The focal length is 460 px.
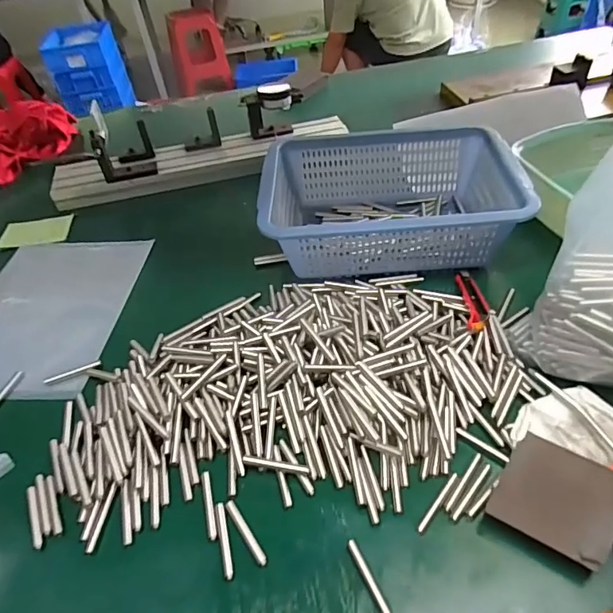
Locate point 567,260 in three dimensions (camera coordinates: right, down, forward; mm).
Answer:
(233, -41, 406)

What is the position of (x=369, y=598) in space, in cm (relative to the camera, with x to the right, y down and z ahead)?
(4.5, 20.8, 31.4)

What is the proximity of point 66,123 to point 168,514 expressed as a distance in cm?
87.3

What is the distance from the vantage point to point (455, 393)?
420mm

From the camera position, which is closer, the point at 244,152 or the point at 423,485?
the point at 423,485

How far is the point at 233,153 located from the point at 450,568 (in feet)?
2.369

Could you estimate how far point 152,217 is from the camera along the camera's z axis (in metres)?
0.742

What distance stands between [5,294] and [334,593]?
532mm

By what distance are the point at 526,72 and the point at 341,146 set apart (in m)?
0.616

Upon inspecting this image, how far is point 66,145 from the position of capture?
37.76 inches

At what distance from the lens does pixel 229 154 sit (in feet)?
2.721

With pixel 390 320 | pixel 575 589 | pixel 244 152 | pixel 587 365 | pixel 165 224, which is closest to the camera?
pixel 575 589

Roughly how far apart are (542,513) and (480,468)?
0.063 m

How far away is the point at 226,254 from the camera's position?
2.225 feet

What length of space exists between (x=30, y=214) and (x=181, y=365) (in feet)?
1.772

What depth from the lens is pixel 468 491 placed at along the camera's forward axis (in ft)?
1.177

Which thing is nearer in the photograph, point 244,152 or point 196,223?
point 196,223

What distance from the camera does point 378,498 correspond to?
362 mm

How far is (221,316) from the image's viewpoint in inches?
20.64

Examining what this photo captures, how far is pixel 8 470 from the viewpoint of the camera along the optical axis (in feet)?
1.431

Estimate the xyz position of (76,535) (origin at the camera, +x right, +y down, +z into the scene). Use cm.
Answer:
(-18.7, 18.7, 37.4)

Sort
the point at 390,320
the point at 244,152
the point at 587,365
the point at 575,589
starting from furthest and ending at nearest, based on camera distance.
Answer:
the point at 244,152 > the point at 390,320 > the point at 587,365 > the point at 575,589

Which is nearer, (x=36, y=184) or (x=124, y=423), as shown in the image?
(x=124, y=423)
